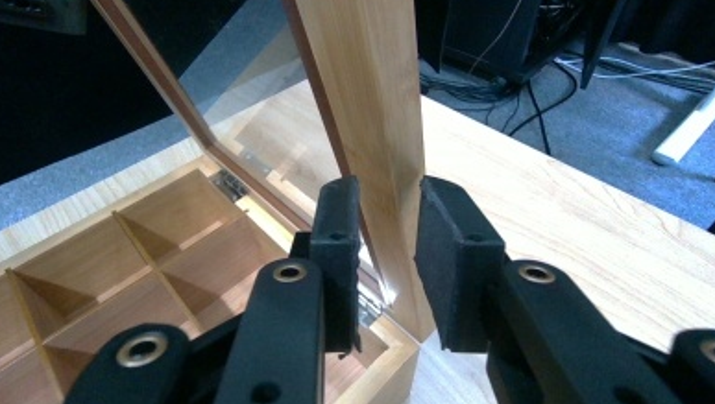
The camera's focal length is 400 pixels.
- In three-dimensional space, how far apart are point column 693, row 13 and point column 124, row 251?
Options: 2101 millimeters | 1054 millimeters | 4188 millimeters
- 2101 millimeters
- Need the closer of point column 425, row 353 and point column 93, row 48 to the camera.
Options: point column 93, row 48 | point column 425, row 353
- point column 425, row 353
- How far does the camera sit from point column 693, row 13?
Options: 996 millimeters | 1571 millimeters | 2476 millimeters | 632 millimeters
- 1571 millimeters
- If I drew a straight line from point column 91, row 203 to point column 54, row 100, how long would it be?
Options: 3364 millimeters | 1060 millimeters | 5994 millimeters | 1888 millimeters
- 1060 millimeters
